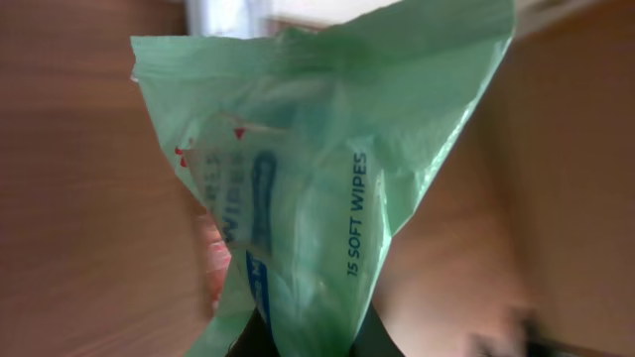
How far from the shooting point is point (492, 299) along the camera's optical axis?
0.724m

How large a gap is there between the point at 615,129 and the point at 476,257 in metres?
0.411

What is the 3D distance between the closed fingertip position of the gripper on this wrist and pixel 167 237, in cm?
32.5

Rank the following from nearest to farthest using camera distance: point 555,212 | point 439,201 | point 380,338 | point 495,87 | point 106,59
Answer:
point 380,338 < point 106,59 < point 439,201 < point 555,212 < point 495,87

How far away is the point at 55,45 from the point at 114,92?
0.069m

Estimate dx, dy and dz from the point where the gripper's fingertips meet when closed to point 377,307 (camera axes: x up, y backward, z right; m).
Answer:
(-0.176, -0.433, 0.098)

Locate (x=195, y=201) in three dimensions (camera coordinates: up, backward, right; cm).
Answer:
(-2.6, -39.3, -15.0)

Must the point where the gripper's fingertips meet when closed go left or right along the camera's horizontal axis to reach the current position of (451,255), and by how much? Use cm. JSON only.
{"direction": "right", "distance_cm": 27.7}

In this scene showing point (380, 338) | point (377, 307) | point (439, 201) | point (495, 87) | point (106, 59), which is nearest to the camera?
point (380, 338)

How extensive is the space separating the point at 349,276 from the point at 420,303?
1.913ft

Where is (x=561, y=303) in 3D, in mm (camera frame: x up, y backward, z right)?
(-297, -765, 582)

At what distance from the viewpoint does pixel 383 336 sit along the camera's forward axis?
0.064 metres

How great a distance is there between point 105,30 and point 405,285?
1.887 feet

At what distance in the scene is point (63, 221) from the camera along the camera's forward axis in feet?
1.043

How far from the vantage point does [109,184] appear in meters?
0.345

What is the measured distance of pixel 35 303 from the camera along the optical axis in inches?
11.70

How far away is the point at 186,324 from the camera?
0.365m

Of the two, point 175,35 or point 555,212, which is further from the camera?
point 555,212

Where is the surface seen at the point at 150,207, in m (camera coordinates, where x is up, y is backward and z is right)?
(-0.031, -0.364, -0.191)

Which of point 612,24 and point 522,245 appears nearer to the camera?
point 612,24

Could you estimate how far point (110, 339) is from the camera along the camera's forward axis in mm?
324

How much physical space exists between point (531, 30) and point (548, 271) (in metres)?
0.580

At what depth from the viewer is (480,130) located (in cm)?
81.5

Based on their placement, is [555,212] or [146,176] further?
[555,212]

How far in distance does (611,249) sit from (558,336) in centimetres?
24.8

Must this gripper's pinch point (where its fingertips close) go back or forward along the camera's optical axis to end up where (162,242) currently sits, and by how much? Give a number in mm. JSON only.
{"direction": "forward", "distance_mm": 270}

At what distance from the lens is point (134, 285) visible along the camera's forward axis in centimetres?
34.3
